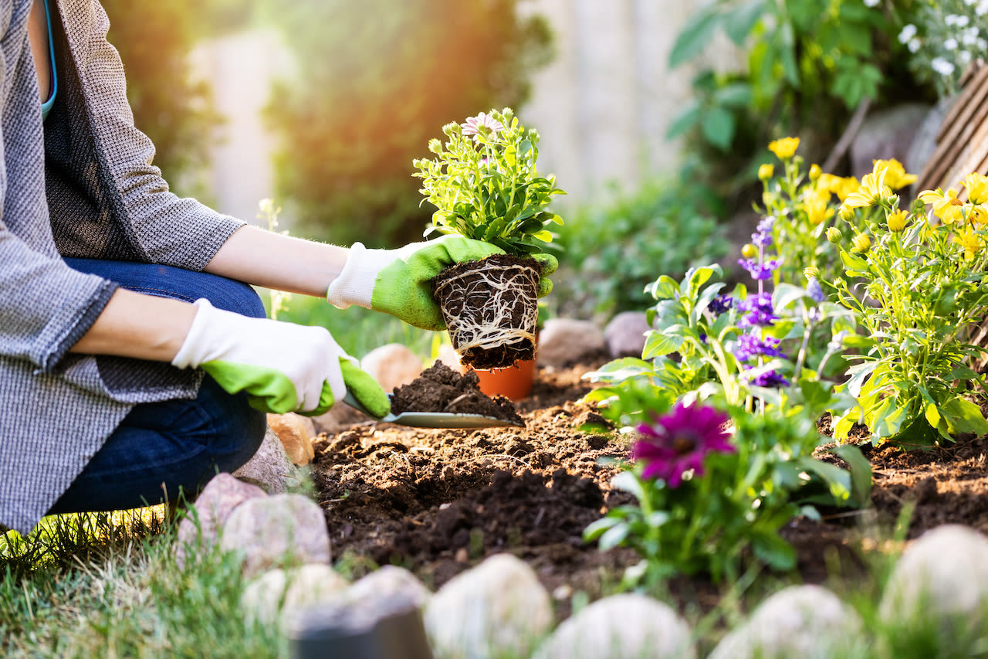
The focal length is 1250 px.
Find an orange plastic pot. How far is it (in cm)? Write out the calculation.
Pixel: (508, 380)
Edge pixels: (480, 384), (535, 376)
Apparent size = √((535 − 480)² + (384 − 376)²) = 56 px
Actual size ≈ 6.5 cm
Distance = focal length × actual size ÷ apparent size = 1250 × 6.5 ÷ 56 = 145.1 cm
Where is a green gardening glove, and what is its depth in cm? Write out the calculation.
Pixel: (411, 277)
Edge pixels: (328, 291), (553, 257)
Apparent size = √((553 − 328)² + (291 − 257)²) = 228 px
Actual size ≈ 20.4 cm
Distance = focal length × actual size ÷ apparent size = 1250 × 20.4 ÷ 228 = 111.8 cm
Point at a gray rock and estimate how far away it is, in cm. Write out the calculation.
Pixel: (277, 532)
Edge pixels: (221, 535), (326, 531)
Apparent size = √((326 − 221)² + (535 − 531)²) = 105 px
Actual size ≈ 7.6 cm
Distance = focal length × actual size ÷ apparent size = 1250 × 7.6 ÷ 105 = 90.5 cm
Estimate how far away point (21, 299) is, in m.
0.915
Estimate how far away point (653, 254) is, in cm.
185.8
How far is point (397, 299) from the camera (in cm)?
111.4
